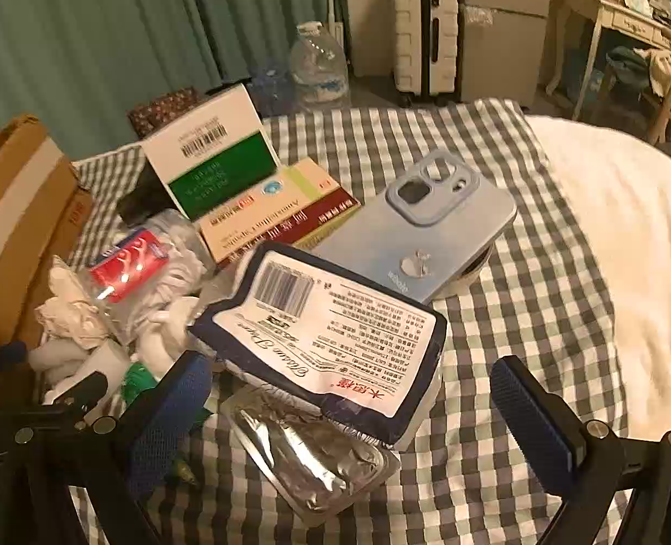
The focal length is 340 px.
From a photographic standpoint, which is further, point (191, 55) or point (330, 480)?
point (191, 55)

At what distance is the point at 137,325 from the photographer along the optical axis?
0.19 meters

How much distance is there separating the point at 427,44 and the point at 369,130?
1.20 m

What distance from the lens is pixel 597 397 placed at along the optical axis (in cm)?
15.0

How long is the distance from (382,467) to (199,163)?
24.2 cm

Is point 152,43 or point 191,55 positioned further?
point 191,55

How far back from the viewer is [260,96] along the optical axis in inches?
52.65

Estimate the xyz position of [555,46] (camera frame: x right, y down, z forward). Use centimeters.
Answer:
(113.4, -117.2, 116.7)

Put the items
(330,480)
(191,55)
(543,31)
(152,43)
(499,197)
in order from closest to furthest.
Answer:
(330,480)
(499,197)
(543,31)
(152,43)
(191,55)

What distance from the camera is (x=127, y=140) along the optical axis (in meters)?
1.25

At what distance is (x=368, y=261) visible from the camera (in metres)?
0.20

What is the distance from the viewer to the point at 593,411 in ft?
0.48

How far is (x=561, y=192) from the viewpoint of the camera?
23.5cm

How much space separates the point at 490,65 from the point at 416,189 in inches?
54.79

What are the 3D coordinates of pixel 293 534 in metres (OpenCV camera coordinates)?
(-0.026, 0.150, 0.147)

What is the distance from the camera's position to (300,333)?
16.0 cm

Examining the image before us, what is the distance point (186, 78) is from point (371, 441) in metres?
2.04

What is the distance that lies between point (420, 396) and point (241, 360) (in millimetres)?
82

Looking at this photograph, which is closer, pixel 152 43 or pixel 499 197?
pixel 499 197

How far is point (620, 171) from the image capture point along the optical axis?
0.796 feet

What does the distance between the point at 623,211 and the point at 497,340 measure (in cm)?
19.0

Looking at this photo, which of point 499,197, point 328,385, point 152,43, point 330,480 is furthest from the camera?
point 152,43

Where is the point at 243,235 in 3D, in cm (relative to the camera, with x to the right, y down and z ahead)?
(-6.3, -2.5, 22.4)
